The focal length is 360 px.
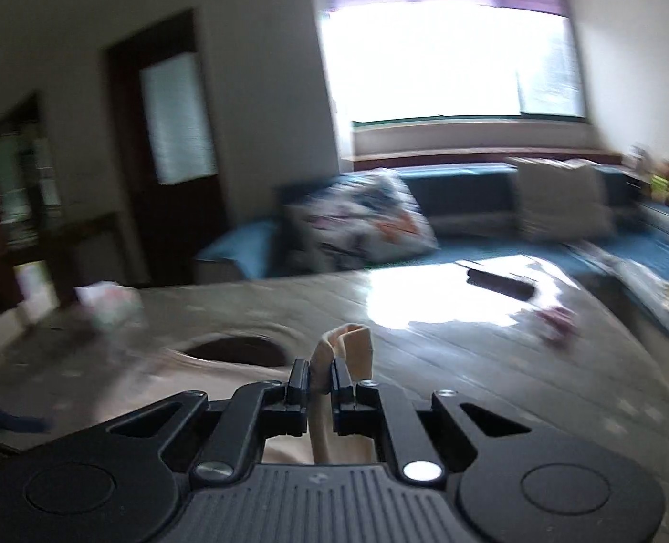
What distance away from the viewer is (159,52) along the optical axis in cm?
211.6

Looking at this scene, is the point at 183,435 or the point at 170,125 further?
the point at 170,125

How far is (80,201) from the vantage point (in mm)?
2310

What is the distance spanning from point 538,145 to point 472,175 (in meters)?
1.089

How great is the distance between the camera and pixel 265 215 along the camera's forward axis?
2.168 metres

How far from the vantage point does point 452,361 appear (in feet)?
1.348

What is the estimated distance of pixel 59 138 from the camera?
215.2 centimetres

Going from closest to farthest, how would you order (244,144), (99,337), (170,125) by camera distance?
(99,337) → (244,144) → (170,125)

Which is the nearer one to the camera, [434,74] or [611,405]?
[611,405]

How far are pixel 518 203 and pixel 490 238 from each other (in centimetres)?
27.0

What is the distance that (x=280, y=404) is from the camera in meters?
0.094

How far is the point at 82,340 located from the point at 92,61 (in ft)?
8.447

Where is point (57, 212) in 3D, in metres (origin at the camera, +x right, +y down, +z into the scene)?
(-2.411, -0.545, 2.363)

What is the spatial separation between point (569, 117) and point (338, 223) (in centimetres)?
233.7

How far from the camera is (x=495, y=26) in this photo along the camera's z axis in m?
2.148

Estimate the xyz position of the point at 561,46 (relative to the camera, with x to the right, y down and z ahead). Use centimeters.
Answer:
(195.9, -192.6, 208.4)

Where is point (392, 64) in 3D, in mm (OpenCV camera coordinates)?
(472, -1636, 2424)

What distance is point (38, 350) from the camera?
55.2cm

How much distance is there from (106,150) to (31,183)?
1277 millimetres

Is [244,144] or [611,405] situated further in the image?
[244,144]

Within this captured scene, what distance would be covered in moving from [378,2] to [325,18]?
2.374 feet

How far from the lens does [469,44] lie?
225.6 centimetres

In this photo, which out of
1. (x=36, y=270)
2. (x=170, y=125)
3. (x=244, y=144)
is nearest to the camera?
(x=244, y=144)
